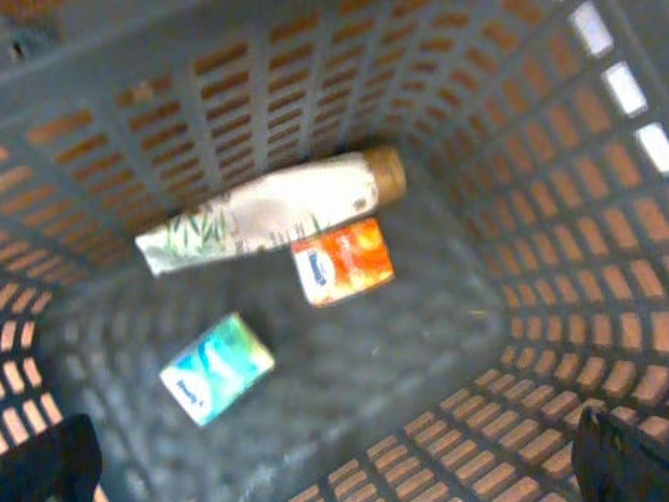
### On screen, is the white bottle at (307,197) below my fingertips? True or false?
false

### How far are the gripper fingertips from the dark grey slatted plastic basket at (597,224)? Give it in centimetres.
26.6 cm

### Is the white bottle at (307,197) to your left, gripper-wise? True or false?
true

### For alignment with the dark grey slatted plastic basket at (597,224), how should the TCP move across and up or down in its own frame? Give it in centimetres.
16.0 cm right, then 3.5 cm down

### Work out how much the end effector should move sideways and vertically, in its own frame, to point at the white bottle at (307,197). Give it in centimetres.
2.7 cm left, then 4.3 cm down

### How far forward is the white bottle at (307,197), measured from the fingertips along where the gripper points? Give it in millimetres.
286 mm

